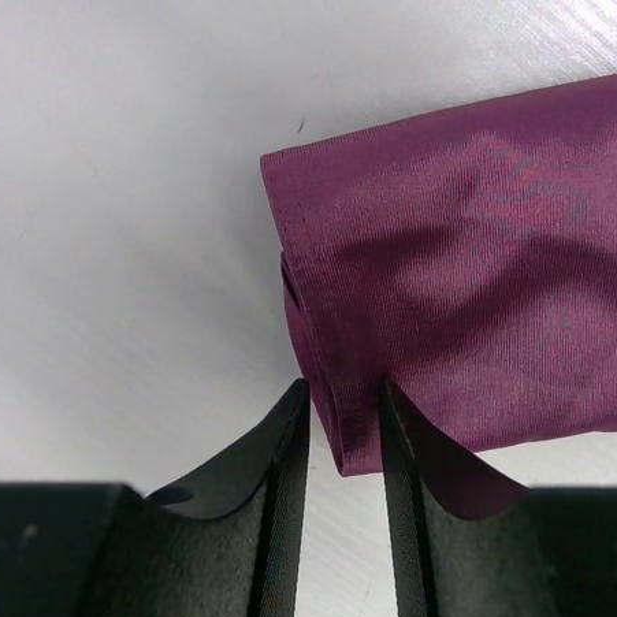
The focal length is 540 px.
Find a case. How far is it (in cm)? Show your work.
Position in the image: (531, 272)
Endpoints: (521, 94), (590, 431)
Size in the image = sqrt((590 - 521)**2 + (431 - 94)**2) = 344 px
Physical size ~ 8.8 cm
Distance from the camera = focal length * physical size / size in the image = 540 * 8.8 / 344 = 13.8 cm
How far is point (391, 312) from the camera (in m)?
0.138
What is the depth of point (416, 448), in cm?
9.9
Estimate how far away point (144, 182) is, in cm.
14.1
